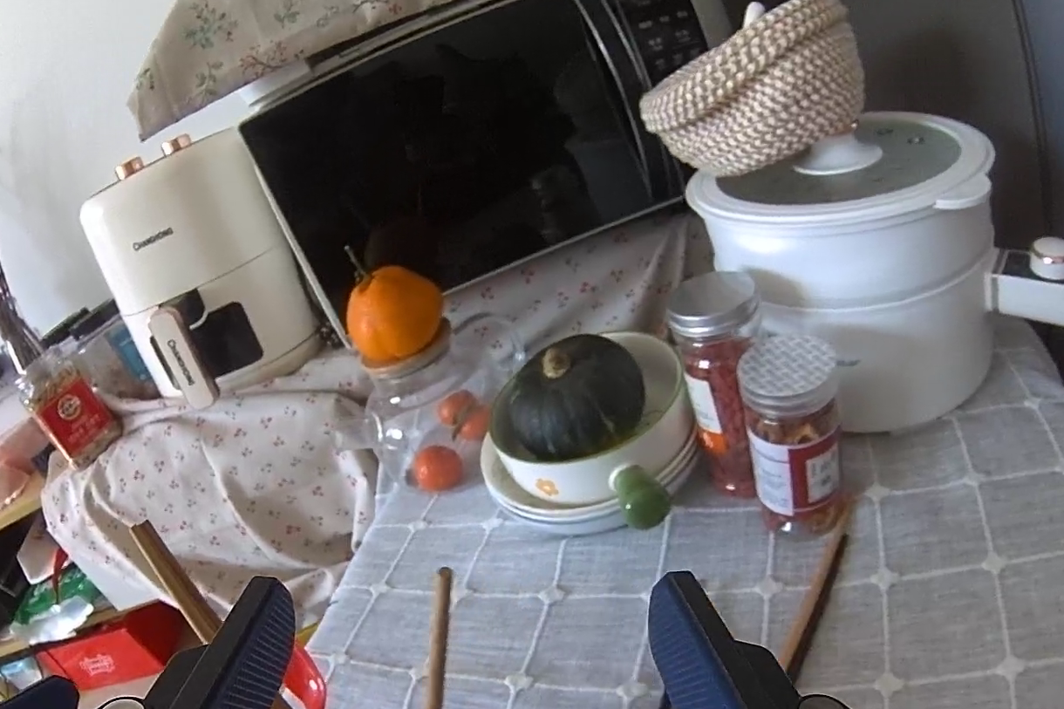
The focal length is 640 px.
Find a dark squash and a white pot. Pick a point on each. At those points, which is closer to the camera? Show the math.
Dark squash: pixel (575, 400), depth: about 42.9 cm
White pot: pixel (865, 243), depth: about 31.8 cm
Depths: 31.8 < 42.9
Closer: white pot
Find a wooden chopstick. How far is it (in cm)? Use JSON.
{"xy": [173, 577], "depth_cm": 24.4}
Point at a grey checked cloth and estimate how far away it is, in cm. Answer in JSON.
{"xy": [1001, 582], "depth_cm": 26.5}
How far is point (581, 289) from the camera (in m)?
0.686
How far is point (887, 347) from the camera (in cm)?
35.0
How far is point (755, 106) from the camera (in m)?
0.347
